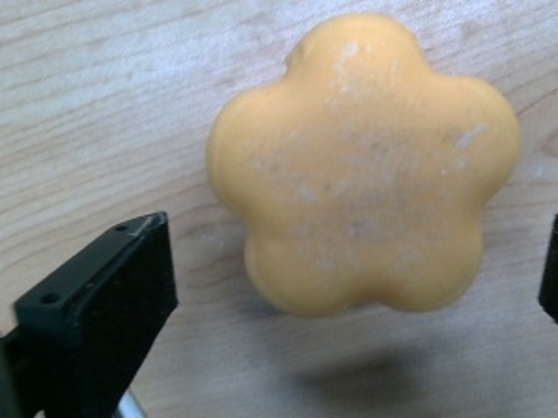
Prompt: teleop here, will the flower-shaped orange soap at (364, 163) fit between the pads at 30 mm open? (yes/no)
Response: no

